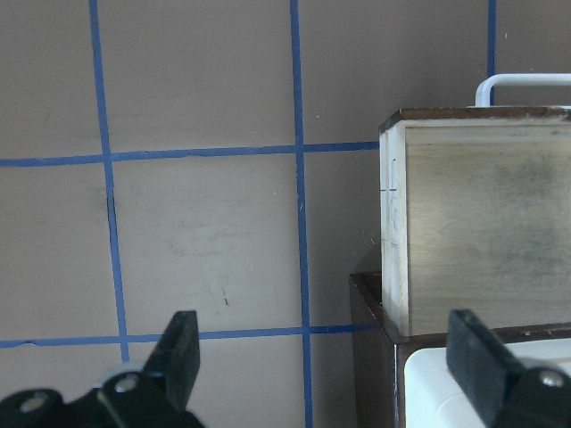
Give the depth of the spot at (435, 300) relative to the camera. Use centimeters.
41.2 centimeters
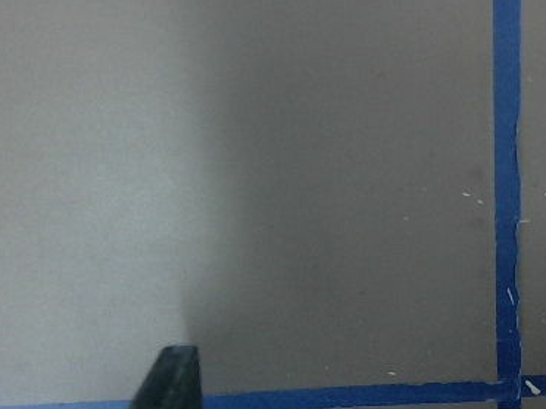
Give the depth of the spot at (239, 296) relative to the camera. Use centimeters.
27.9 centimeters
